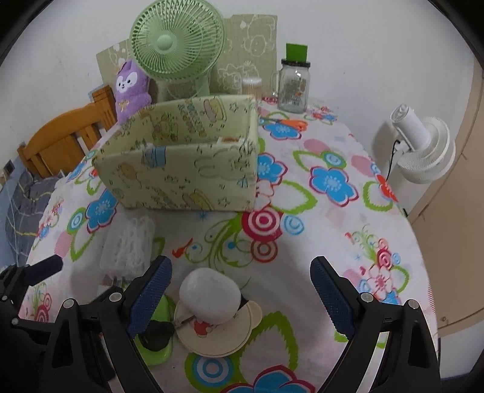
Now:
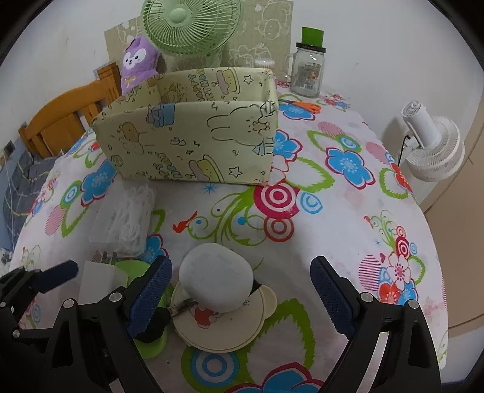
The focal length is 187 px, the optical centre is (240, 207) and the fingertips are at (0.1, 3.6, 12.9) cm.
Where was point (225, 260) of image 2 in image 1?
[216, 281]
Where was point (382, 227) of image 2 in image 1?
[364, 242]
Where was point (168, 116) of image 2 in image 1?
[160, 159]
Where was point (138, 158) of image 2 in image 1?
[137, 191]
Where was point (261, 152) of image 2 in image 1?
[244, 185]
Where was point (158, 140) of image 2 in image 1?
[153, 177]
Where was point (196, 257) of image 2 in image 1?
[193, 280]
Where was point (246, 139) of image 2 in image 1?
[229, 175]
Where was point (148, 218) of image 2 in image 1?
[150, 245]
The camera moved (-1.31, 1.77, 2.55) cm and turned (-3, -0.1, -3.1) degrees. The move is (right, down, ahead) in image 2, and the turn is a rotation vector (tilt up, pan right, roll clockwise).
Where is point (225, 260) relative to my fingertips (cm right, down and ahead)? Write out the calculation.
Match in image 1: (216, 281)
Lens distortion: too large to triangulate
Estimated depth ≈ 12.9 cm
Right of the camera ≈ -1.1 cm
Down from the camera ≈ 3.8 cm
From the fingertips = (right, down, depth) - fingertips = (-1.1, 3.8, 12.9) - (0.1, 3.6, 12.9) = (-1.2, 0.2, 0.0) cm
Between the fingers? yes
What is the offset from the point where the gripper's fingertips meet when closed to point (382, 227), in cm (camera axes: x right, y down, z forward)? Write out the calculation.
Match in image 1: (364, 242)
Lens distortion: too large to triangulate
Estimated depth ≈ 16.9 cm
Right of the camera ≈ 16.5 cm
Down from the camera ≈ 2.4 cm
From the fingertips = (right, down, depth) - fingertips = (16.5, 2.4, 16.9) - (0.1, 3.6, 12.9) = (16.4, -1.2, 4.0) cm
Between the fingers? no
